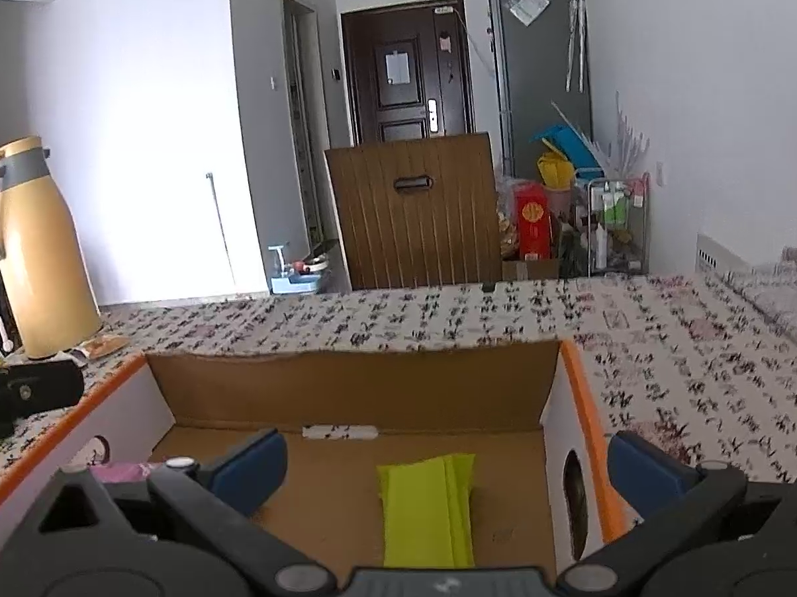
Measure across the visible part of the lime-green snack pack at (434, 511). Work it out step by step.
Physical span ≈ 4.1 cm
Edges: (382, 511), (470, 511)
Apparent span = 470 - 382 = 88 px
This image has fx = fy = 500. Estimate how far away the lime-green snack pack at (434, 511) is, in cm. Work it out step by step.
Depth = focal length × physical span / apparent span = 500 × 4.1 / 88 = 23.3 cm
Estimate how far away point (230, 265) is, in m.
2.744
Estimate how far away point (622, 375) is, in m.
0.390
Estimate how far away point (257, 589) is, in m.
0.054
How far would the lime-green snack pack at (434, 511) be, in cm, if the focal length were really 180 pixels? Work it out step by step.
Depth = focal length × physical span / apparent span = 180 × 4.1 / 88 = 8.4 cm
